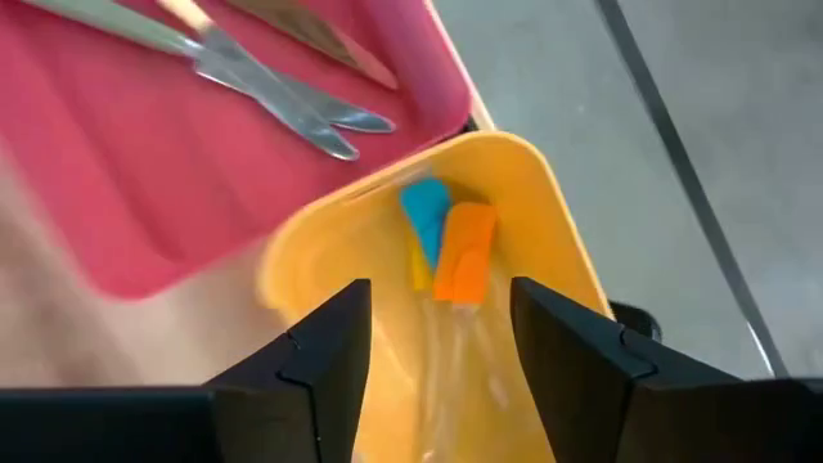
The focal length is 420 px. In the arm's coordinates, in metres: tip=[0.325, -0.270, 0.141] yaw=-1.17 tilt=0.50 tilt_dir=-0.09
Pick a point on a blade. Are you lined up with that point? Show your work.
Blade: at (224, 52)
Going straight down, the gripper lands at: (365, 278)
Offset right in the picture: about -0.082 m
Offset up in the picture: about 0.125 m
Picture right, in the arm's axes = (cos(yaw), sin(yaw)) = (cos(-1.17), sin(-1.17)) = (0.390, -0.921)
Picture up, in the arm's axes = (-sin(yaw), cos(yaw)) = (0.921, 0.390)
Move = offset right * picture right + offset up * picture up = -0.082 * (0.390, -0.921) + 0.125 * (0.921, 0.390) = (0.083, 0.124) m
Target = tip + move = (0.325, -0.270) + (0.083, 0.124) = (0.408, -0.146) m
Distance to move = sqrt(0.083^2 + 0.124^2) = 0.149 m
Lined up (within 0.02 m)? 0.149 >= 0.02, so no
